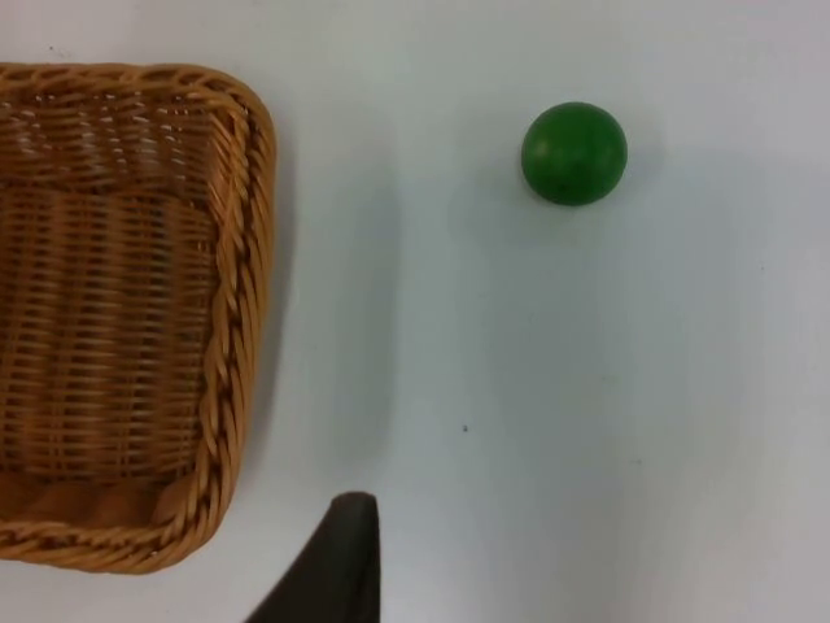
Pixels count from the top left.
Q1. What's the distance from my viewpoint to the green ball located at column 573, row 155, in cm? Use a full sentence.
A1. The distance between the lens and the green ball located at column 573, row 155 is 33.1 cm.

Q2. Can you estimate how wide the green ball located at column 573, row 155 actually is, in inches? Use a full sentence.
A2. From the image, the width of the green ball located at column 573, row 155 is estimated at 1.7 in.

